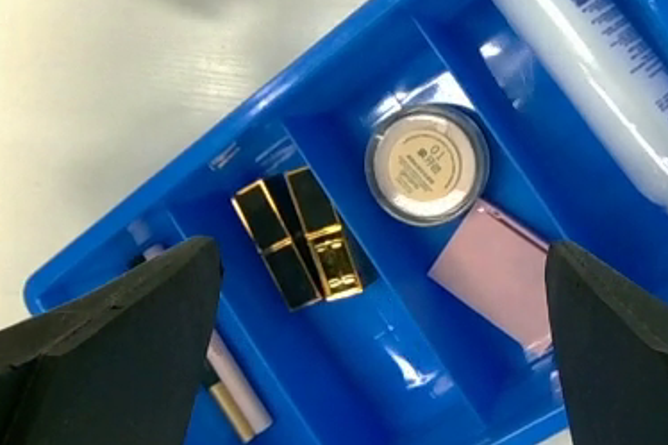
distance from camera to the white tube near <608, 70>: 0.31 m.
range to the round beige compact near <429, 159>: 0.35 m.
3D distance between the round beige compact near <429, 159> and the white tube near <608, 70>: 0.10 m.
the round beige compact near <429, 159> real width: 0.06 m.
